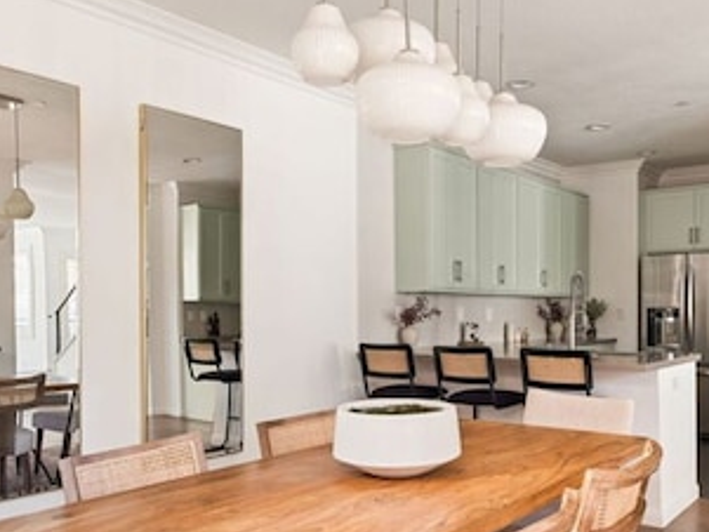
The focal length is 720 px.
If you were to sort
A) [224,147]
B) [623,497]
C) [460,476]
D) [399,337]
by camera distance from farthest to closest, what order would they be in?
[399,337], [224,147], [460,476], [623,497]

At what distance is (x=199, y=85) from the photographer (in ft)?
12.6

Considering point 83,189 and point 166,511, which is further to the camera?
point 83,189

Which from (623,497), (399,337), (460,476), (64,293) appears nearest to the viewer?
(623,497)

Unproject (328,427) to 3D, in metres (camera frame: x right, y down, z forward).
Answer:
(-0.09, 0.60, 2.66)

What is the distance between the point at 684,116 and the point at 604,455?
12.3 feet

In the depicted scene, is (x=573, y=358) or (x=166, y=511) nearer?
(x=166, y=511)

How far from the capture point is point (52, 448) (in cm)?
323

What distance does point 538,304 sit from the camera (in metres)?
6.58

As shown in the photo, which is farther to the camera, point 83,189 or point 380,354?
point 380,354

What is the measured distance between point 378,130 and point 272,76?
246 centimetres

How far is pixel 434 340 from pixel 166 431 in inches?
93.9

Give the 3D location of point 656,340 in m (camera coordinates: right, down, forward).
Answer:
(2.81, 0.69, 6.43)

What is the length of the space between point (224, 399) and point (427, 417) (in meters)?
2.14

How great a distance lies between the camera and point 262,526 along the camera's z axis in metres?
1.58

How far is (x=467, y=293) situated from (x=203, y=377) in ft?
7.28

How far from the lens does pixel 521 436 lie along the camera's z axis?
8.40 ft

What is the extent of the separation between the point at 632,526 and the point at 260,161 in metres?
2.94

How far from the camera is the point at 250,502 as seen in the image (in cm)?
178

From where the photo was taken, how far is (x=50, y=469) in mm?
3239

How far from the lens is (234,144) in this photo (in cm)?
397

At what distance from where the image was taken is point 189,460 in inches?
87.2

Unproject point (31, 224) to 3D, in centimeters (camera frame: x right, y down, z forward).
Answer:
(-134, -16, 320)
